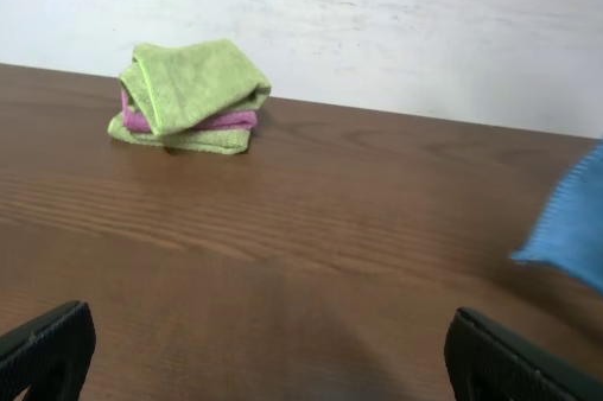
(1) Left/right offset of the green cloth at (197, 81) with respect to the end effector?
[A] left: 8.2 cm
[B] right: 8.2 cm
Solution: [A] left: 8.2 cm
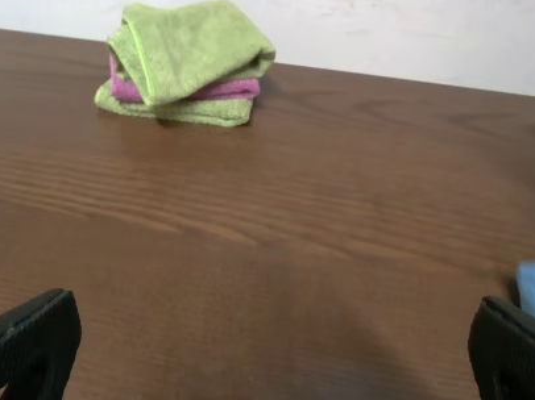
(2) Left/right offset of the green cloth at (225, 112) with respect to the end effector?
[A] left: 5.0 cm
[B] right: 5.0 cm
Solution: [A] left: 5.0 cm
